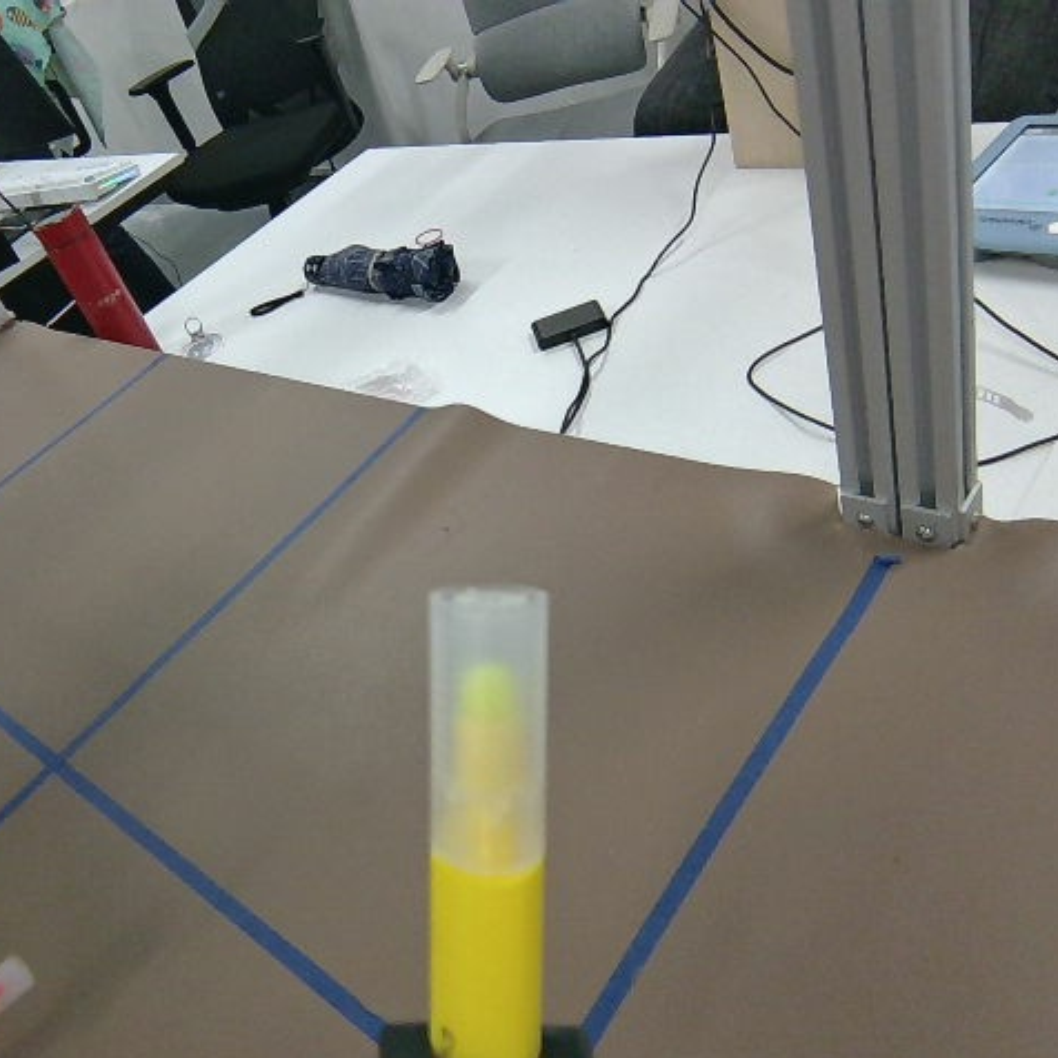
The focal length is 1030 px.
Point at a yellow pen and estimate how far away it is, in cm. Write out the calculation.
Position in the image: (487, 632)
Endpoints: (433, 826), (544, 827)
Span in the image = √((544 - 433)² + (827 - 826)²) = 111 px
Real span ≈ 1.5 cm
Distance = focal length · real span / span in the image = 1030 · 1.5 / 111 = 13.9 cm
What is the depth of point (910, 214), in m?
0.446
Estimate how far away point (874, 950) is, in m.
0.420
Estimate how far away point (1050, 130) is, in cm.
97.3
